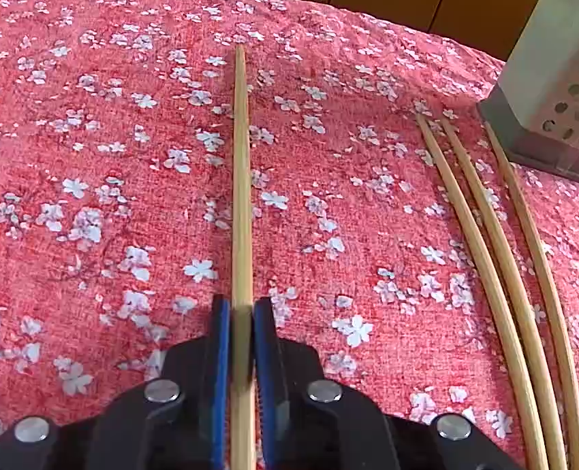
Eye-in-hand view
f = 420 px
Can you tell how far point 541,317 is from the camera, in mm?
Its depth is about 163 millimetres.
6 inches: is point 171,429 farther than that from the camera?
Nope.
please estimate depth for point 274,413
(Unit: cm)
I'd estimate 7.7 centimetres.
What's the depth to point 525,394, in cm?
Point 525,394 sits about 13.5 centimetres away.
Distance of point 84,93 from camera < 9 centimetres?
Nope.
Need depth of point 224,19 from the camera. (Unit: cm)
The camera is 24.4 centimetres from point 224,19.
